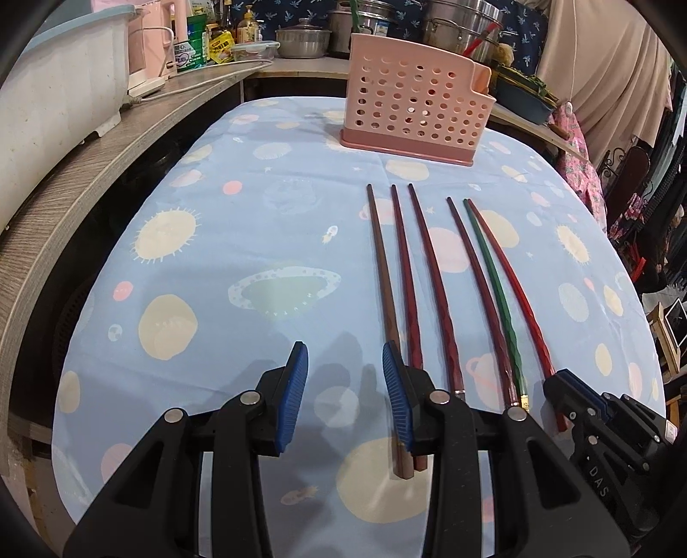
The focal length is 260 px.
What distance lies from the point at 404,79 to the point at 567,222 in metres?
0.291

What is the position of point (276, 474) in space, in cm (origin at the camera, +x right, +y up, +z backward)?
(-3.4, -10.0, -10.3)

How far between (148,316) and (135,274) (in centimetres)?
4.6

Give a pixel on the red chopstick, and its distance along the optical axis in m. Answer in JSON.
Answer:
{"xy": [510, 274], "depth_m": 0.194}

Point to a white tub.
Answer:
(56, 86)

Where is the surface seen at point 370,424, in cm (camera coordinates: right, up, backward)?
(1.4, -7.8, -12.5)

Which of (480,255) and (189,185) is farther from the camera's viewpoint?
(189,185)

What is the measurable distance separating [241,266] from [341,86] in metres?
0.582

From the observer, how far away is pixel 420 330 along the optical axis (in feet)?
0.525

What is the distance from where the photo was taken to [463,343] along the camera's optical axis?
0.515 ft

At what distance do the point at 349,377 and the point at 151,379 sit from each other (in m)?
0.122

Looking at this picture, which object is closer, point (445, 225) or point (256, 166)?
point (445, 225)

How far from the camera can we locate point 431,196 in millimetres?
247

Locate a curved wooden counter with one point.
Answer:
(86, 171)

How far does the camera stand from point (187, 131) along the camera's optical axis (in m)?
0.382

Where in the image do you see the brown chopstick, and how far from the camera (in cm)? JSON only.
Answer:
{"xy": [381, 266], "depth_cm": 18.6}

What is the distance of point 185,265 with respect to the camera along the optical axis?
17.1cm

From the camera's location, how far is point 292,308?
16.1 cm

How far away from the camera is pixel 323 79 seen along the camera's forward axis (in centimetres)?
50.0

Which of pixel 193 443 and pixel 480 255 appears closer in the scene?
pixel 193 443

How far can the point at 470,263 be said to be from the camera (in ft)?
0.652

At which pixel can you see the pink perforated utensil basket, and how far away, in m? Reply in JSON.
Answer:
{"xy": [411, 112], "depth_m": 0.254}
